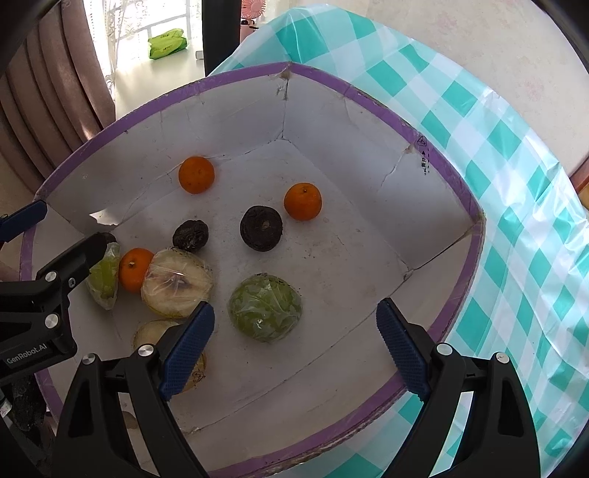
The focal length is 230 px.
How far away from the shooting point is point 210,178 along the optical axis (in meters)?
0.23

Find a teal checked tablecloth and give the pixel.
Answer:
(515, 220)

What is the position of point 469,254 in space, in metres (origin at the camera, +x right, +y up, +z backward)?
(0.113, -0.007, -0.117)

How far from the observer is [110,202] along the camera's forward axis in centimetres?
18.6

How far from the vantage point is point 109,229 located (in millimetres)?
207

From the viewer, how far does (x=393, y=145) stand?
176mm

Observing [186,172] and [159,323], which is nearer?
[159,323]

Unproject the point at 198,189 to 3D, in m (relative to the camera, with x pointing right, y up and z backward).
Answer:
(-0.107, 0.060, -0.228)

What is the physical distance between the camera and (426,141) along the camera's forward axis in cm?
14.7

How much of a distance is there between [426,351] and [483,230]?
0.344 ft

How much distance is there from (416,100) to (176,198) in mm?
385

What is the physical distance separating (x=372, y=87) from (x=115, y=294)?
402mm

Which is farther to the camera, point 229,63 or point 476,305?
point 476,305

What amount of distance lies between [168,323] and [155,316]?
42 millimetres

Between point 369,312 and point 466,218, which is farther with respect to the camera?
point 369,312

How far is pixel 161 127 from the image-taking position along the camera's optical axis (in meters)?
0.17

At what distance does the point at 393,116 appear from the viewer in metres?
0.16

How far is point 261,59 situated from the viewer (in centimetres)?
19.4
